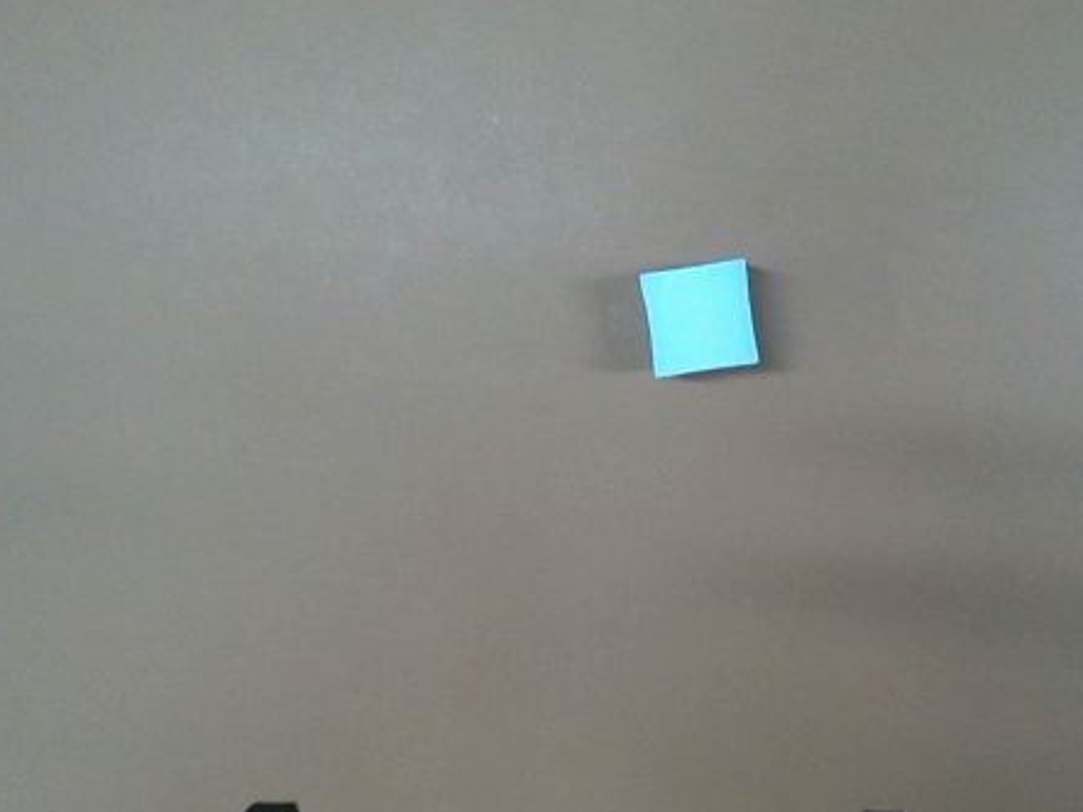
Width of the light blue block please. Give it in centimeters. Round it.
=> Maybe 6 centimetres.
